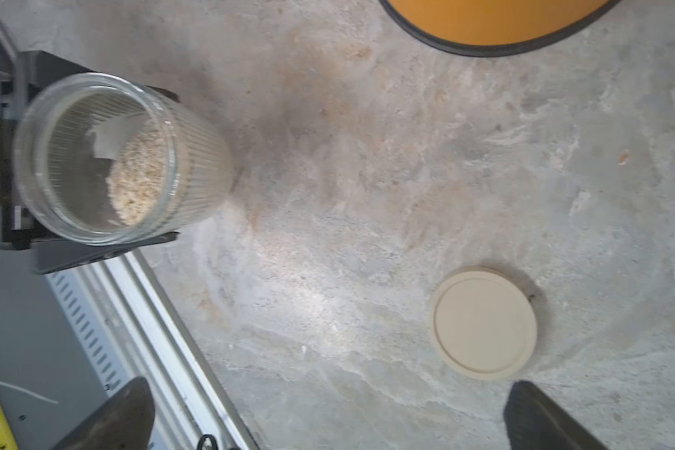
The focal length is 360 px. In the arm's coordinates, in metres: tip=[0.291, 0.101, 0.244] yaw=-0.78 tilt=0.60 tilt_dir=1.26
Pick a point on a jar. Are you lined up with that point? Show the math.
Jar: at (121, 163)
Going straight down, the gripper lands at: (410, 268)
Gap right in the picture: about -0.155 m
Gap up in the picture: about 0.072 m
Picture right, in the arm's axes = (cos(yaw), sin(yaw)) = (cos(-0.78), sin(-0.78)) = (0.711, -0.703)
Picture up, in the arm's axes = (-sin(yaw), cos(yaw)) = (0.703, 0.711)
Move = gap right * picture right + gap up * picture up = -0.155 * (0.711, -0.703) + 0.072 * (0.703, 0.711) = (-0.060, 0.160) m
New position = tip + move = (0.291, 0.101) + (-0.060, 0.160) = (0.231, 0.261) m
Distance to move = sqrt((-0.060)^2 + 0.160^2) = 0.171 m
Lined up (within 0.02 m)? 0.171 >= 0.02, so no
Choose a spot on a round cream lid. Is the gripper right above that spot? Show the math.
Round cream lid: at (482, 322)
Going straight down, the gripper lands at: (410, 268)
Gap right in the picture: about 0.058 m
Gap up in the picture: about -0.036 m
Picture right, in the arm's axes = (cos(yaw), sin(yaw)) = (cos(-0.78), sin(-0.78)) = (0.711, -0.703)
Picture up, in the arm's axes = (-sin(yaw), cos(yaw)) = (0.703, 0.711)
Move = gap right * picture right + gap up * picture up = 0.058 * (0.711, -0.703) + (-0.036) * (0.703, 0.711) = (0.016, -0.066) m
New position = tip + move = (0.291, 0.101) + (0.016, -0.066) = (0.307, 0.035) m
Distance to move = sqrt(0.016^2 + (-0.066)^2) = 0.068 m
Lined up (within 0.02 m)? 0.068 >= 0.02, so no
